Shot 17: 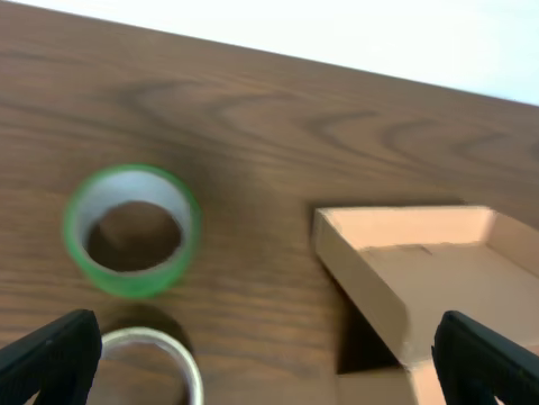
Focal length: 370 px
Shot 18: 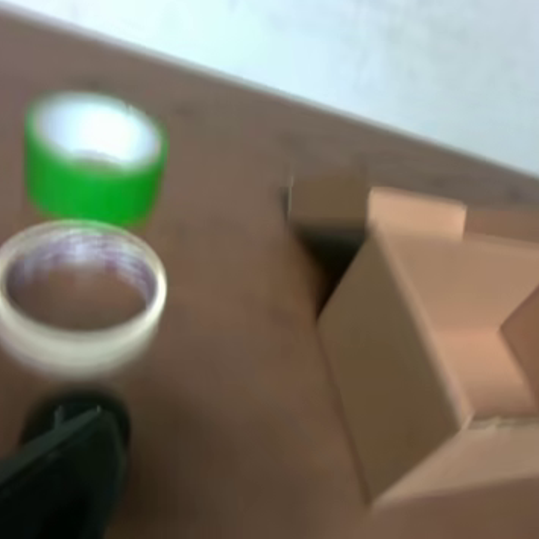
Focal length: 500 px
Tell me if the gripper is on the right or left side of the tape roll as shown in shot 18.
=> right
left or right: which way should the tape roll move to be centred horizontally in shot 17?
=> right
